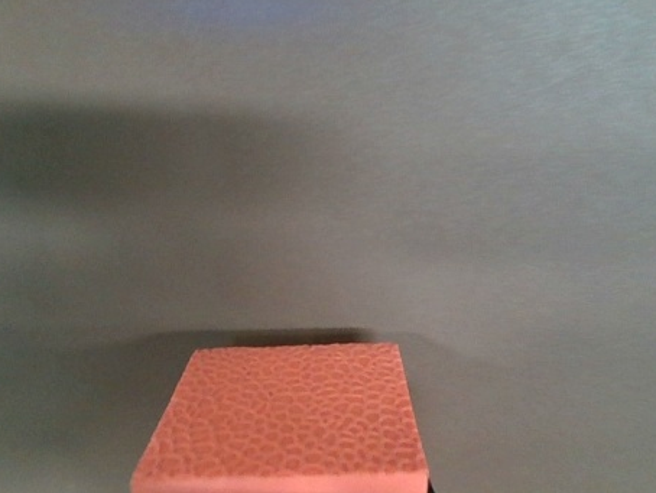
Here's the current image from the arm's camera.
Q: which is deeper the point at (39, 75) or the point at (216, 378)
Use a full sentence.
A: Comparing the point at (216, 378) and the point at (39, 75), the more distant object is the point at (39, 75).
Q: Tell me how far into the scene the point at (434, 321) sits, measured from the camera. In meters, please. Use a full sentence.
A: In camera coordinates, the point at (434, 321) has a depth of 0.180 meters.
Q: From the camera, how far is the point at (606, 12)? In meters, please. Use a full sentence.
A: The distance from the camera to the point at (606, 12) comes out to 0.152 meters.
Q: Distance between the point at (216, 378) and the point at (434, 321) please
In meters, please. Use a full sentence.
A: distance from the point at (216, 378) to the point at (434, 321) is roughly 0.075 meters
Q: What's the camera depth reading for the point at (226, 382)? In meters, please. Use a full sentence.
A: The depth at the point at (226, 382) is 0.137 meters.
